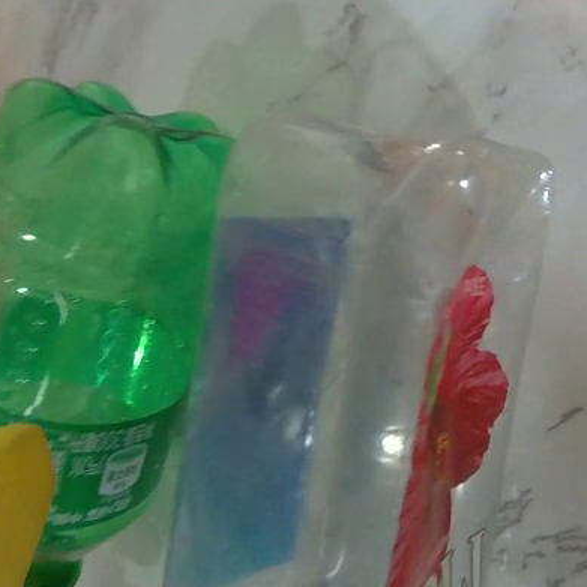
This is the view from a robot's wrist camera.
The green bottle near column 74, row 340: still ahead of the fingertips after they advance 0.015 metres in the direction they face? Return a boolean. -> true
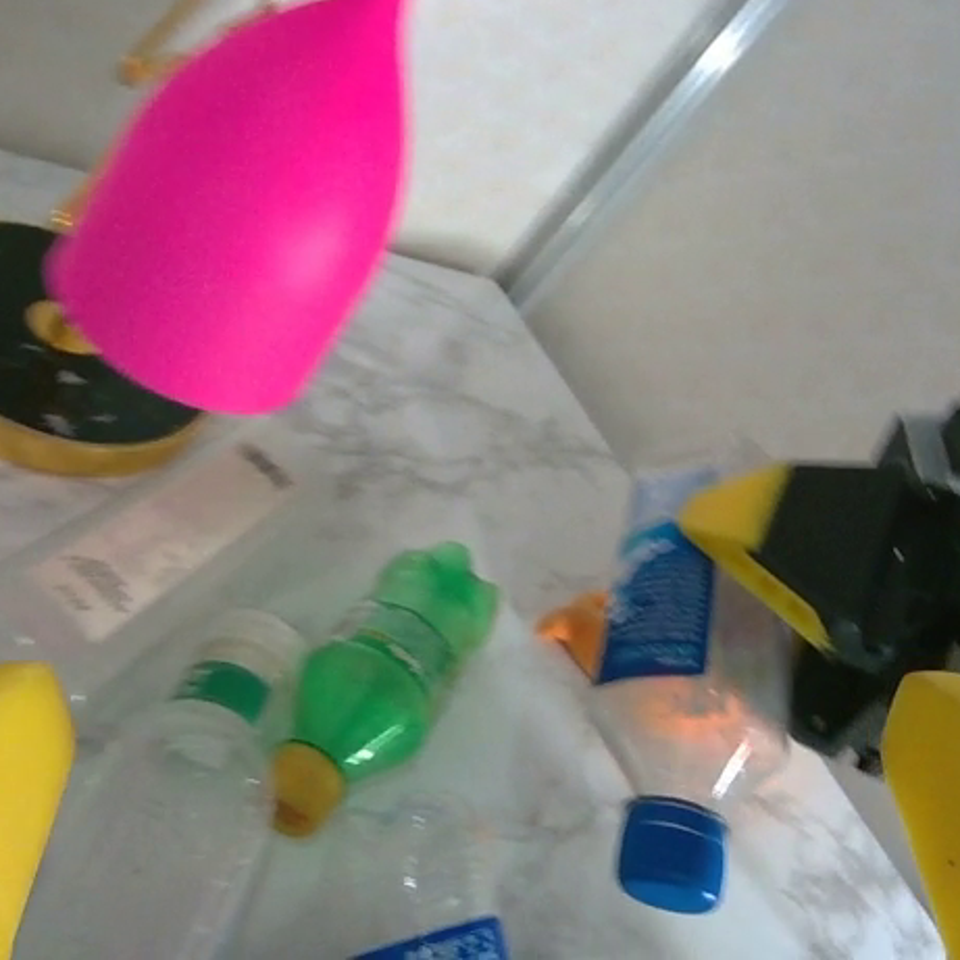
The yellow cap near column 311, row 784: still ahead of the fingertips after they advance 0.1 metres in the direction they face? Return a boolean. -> true
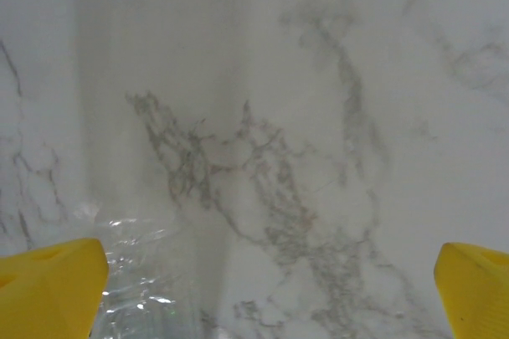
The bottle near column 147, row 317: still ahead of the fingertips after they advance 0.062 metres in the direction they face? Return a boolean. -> false
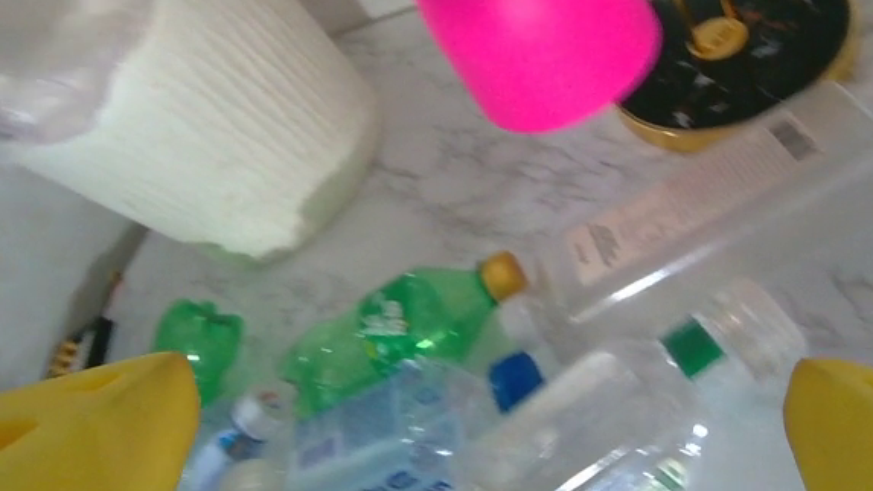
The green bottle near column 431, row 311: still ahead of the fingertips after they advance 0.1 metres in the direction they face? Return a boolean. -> true
